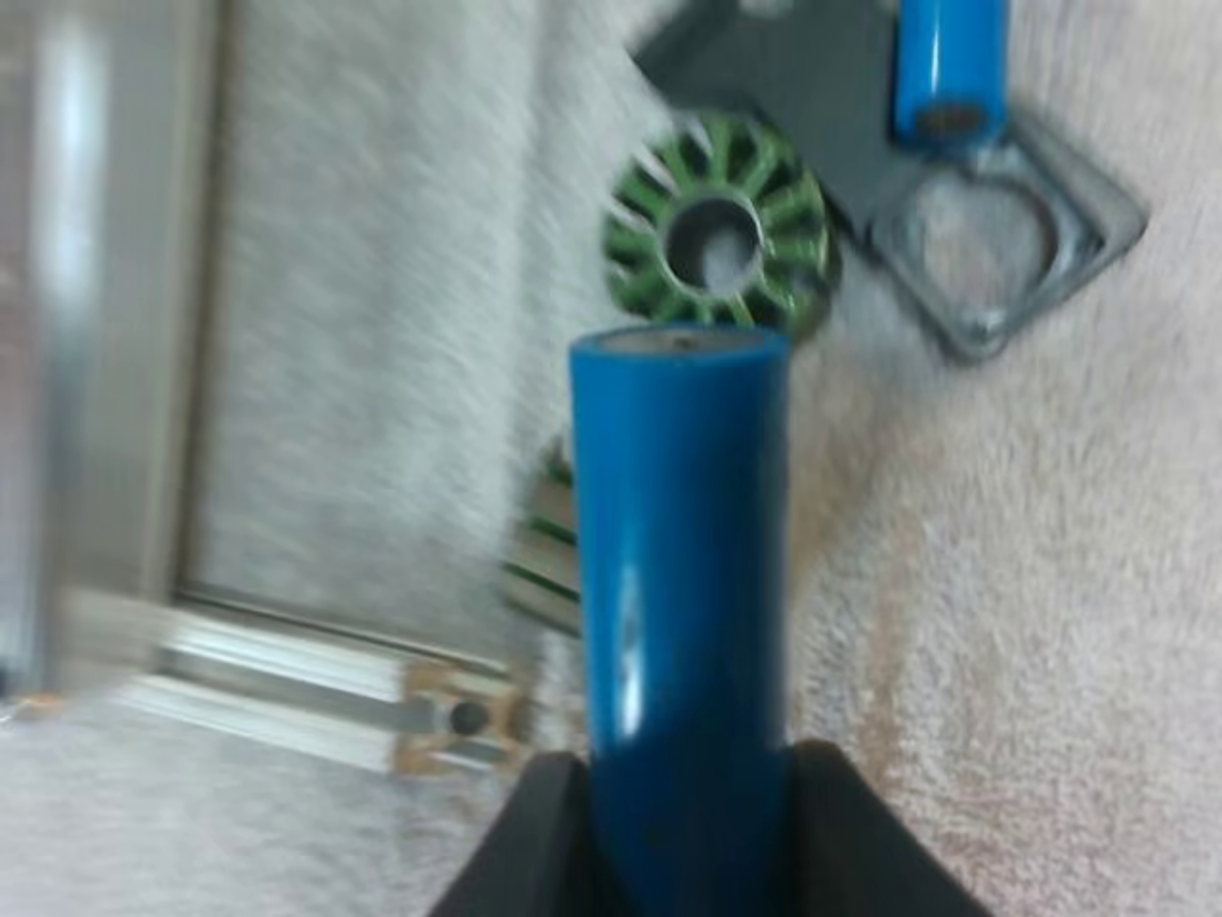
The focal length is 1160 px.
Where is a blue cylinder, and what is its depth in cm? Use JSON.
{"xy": [951, 39], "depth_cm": 18.4}
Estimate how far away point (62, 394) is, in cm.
21.9
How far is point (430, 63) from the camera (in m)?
0.23
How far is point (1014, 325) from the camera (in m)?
0.20
